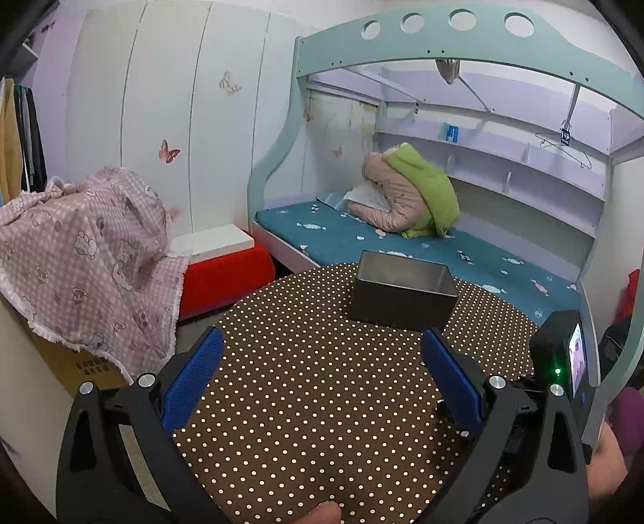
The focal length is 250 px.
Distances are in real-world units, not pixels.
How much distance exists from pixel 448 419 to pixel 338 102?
6.347 ft

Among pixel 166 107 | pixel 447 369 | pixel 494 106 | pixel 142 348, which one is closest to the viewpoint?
pixel 447 369

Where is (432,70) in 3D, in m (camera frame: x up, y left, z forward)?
(1.488, -0.869, 1.370)

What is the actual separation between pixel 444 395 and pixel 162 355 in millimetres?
866

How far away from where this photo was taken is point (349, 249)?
1.199 m

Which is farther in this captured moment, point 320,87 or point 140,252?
point 320,87

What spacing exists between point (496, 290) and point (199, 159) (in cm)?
168.4

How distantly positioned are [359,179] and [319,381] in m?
2.001

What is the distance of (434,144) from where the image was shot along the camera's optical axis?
5.179 feet

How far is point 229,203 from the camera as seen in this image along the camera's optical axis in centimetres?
142.6

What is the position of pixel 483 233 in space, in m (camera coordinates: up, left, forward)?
(0.188, -1.166, 1.507)

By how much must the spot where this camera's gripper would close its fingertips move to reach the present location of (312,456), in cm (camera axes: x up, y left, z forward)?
(-13.7, 0.9, 3.4)

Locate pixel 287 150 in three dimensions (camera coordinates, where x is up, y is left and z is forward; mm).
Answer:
(717, 230, 1507)

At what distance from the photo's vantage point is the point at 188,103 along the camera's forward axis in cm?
98.8

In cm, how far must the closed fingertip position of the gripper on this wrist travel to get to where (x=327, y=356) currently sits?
16.7

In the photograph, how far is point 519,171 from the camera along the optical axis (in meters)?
1.147

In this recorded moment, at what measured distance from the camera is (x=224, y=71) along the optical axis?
1.013 meters

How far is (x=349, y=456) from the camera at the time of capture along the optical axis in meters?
0.167

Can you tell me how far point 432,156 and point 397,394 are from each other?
72.40 inches

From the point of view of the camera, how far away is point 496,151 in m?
1.253

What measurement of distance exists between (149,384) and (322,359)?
0.767 ft

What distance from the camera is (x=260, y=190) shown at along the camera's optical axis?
1.508m

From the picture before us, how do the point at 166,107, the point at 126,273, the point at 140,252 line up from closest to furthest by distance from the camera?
the point at 126,273 → the point at 140,252 → the point at 166,107

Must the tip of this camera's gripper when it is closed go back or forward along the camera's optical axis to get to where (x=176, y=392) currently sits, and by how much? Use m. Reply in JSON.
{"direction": "back", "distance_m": 0.067}

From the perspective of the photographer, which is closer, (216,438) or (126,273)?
(216,438)

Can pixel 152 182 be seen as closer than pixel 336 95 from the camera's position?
Yes

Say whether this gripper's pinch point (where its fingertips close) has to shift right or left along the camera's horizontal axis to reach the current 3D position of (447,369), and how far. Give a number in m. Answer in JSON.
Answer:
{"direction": "right", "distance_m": 0.049}
